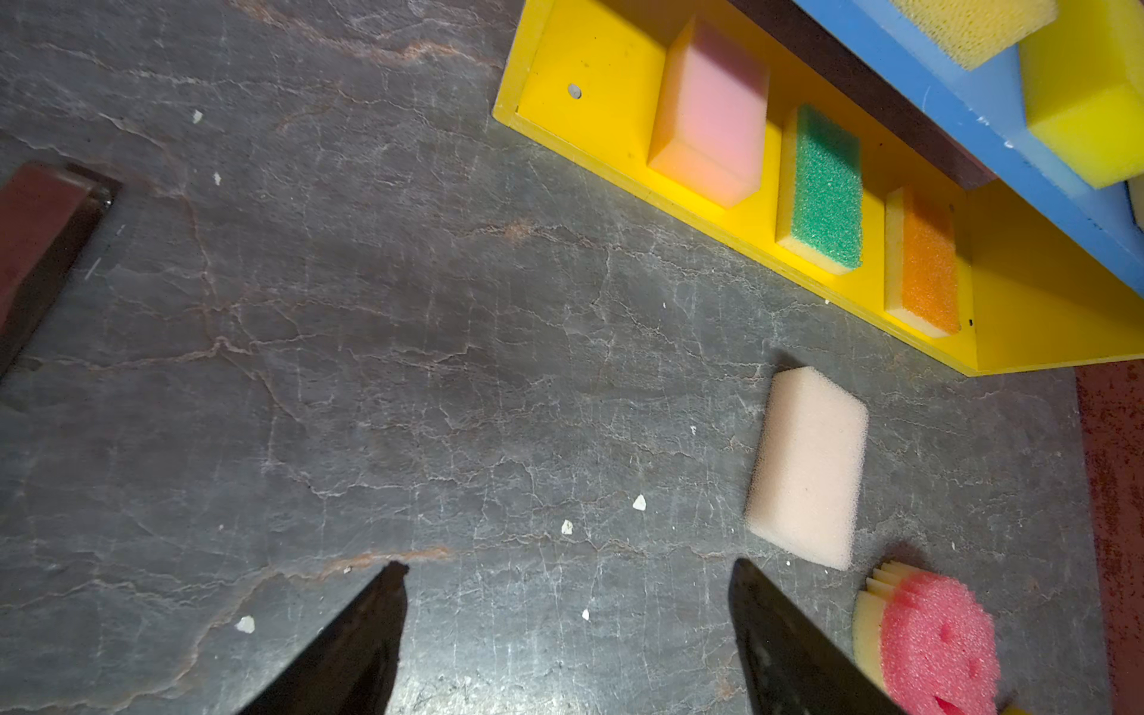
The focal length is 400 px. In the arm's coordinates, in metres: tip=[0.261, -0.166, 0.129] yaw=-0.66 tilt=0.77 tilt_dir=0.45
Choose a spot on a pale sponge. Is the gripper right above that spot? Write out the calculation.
Pale sponge: at (812, 448)
Going straight down, the gripper lands at: (467, 513)
Offset right in the image ≈ 0.220 m
Offset up in the image ≈ 0.029 m
Image right, in the arm's axes = (cos(yaw), sin(yaw)) = (cos(-0.66), sin(-0.66)) = (0.790, -0.613)
Image up, in the arm's axes = (-sin(yaw), cos(yaw)) = (0.613, 0.790)
Move = offset right × image right + offset up × image up = 0.220 × (0.790, -0.613) + 0.029 × (0.613, 0.790) = (0.192, -0.112) m
New position = tip + move = (0.261, -0.166) + (0.192, -0.112) = (0.453, -0.278) m
Distance to move = √(0.192² + (-0.112)²) = 0.222 m
Lined up (within 0.02 m)? 0.222 ≥ 0.02, so no
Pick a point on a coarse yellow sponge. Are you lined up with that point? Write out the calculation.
Coarse yellow sponge: at (971, 28)
Going straight down, the gripper lands at: (467, 513)
Offset right in the image ≈ 0.164 m
Offset up in the image ≈ 0.185 m
Image right, in the arm's axes = (cos(yaw), sin(yaw)) = (cos(-0.66), sin(-0.66)) = (0.790, -0.613)
Image up, in the arm's axes = (-sin(yaw), cos(yaw)) = (0.613, 0.790)
Move = offset right × image right + offset up × image up = 0.164 × (0.790, -0.613) + 0.185 × (0.613, 0.790) = (0.243, 0.046) m
New position = tip + move = (0.261, -0.166) + (0.243, 0.046) = (0.504, -0.120) m
Distance to move = √(0.243² + 0.046²) = 0.247 m
Lined up (within 0.02 m)? 0.247 ≥ 0.02, so no
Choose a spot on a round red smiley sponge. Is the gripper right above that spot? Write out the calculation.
Round red smiley sponge: at (923, 627)
Going straight down, the gripper lands at: (467, 513)
Offset right in the image ≈ 0.296 m
Offset up in the image ≈ -0.080 m
Image right, in the arm's axes = (cos(yaw), sin(yaw)) = (cos(-0.66), sin(-0.66)) = (0.790, -0.613)
Image up, in the arm's axes = (-sin(yaw), cos(yaw)) = (0.613, 0.790)
Move = offset right × image right + offset up × image up = 0.296 × (0.790, -0.613) + (-0.080) × (0.613, 0.790) = (0.185, -0.245) m
New position = tip + move = (0.261, -0.166) + (0.185, -0.245) = (0.446, -0.411) m
Distance to move = √(0.185² + (-0.245)²) = 0.307 m
Lined up (within 0.02 m)? 0.307 ≥ 0.02, so no
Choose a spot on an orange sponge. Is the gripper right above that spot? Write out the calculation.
Orange sponge: at (919, 221)
Going straight down, the gripper lands at: (467, 513)
Offset right in the image ≈ 0.385 m
Offset up in the image ≈ 0.215 m
Image right, in the arm's axes = (cos(yaw), sin(yaw)) = (cos(-0.66), sin(-0.66)) = (0.790, -0.613)
Image up, in the arm's axes = (-sin(yaw), cos(yaw)) = (0.613, 0.790)
Move = offset right × image right + offset up × image up = 0.385 × (0.790, -0.613) + 0.215 × (0.613, 0.790) = (0.436, -0.066) m
New position = tip + move = (0.261, -0.166) + (0.436, -0.066) = (0.697, -0.232) m
Distance to move = √(0.436² + (-0.066)²) = 0.441 m
Lined up (within 0.02 m)? 0.441 ≥ 0.02, so no
